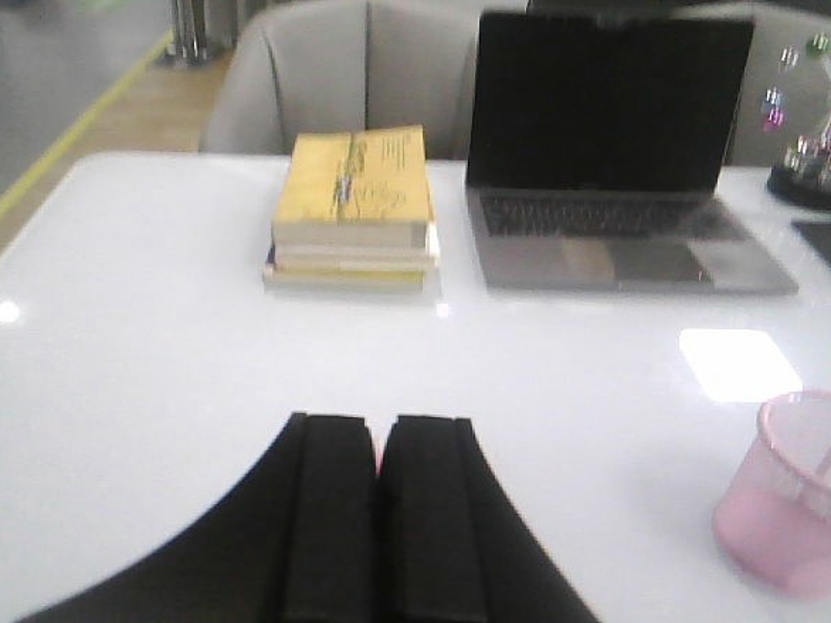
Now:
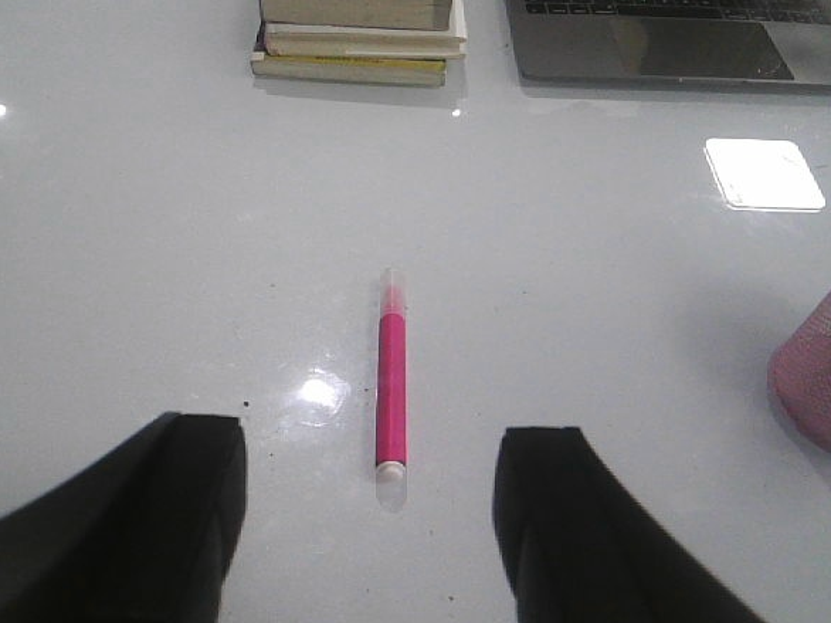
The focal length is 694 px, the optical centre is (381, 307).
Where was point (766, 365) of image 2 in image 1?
[713, 519]
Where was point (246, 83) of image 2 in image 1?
[257, 291]
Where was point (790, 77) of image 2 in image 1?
[711, 283]
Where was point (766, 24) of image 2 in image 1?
[689, 242]
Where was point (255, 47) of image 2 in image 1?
[266, 263]
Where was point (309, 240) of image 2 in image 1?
hidden
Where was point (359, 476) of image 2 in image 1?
out of view
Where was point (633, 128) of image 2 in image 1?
[583, 324]
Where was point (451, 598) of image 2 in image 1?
out of view
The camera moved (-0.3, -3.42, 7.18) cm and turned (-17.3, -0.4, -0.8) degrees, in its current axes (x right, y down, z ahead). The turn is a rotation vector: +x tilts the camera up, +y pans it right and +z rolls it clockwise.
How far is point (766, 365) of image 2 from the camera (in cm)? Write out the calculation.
Same point in image 1: (713, 519)
Lens distortion: small
With the camera's turn undone = (713, 519) rotated by (17.3, 0.4, 0.8) degrees = (703, 308)
Disparity in x = 703 - 766 = -63 px
Pixels from centre = 703 - 381 = 322 px
Depth = (focal length * move right - pixels from centre * move ahead) / disparity = (694 * (-0.3) - 322 * 7.18) / (-63) = (-208.2 - 2311.96) / (-63) = -2520.16 / (-63) = 40.0 cm
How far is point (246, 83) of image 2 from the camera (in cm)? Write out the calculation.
Same point in image 1: (257, 291)
Lens distortion: small
With the camera's turn undone = (257, 291) rotated by (17.3, 0.4, 0.8) degrees = (257, 71)
Disparity in y = 71 - 83 = -12 px
Pixels from centre = 71 - 307 = -236 px
Depth = (focal length * move down - pixels from centre * move ahead) / disparity = (694 * (-3.42) - (-236) * 7.18) / (-12) = (-2373.48 - (-1694.48)) / (-12) = -679 / (-12) = 56.6 cm
